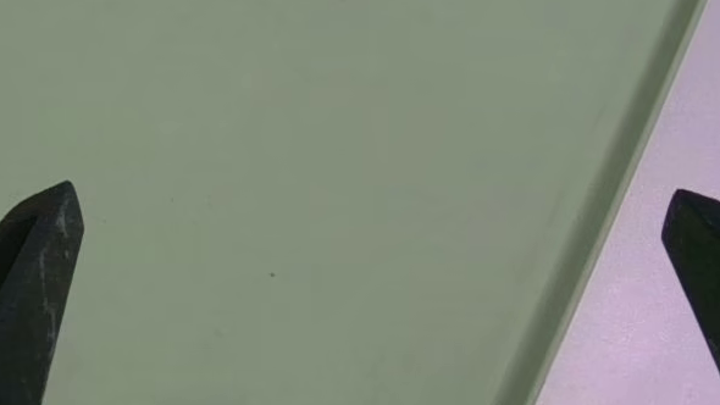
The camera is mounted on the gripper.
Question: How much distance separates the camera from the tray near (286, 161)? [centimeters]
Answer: approx. 25.8 cm

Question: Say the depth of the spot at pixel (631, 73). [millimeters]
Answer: approx. 296 mm

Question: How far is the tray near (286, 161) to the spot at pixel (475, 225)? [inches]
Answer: approx. 2.6 in

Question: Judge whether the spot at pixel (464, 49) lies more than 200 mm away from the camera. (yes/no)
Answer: yes

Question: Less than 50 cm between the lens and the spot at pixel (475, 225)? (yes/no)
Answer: yes

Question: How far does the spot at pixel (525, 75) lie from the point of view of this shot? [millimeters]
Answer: approx. 287 mm

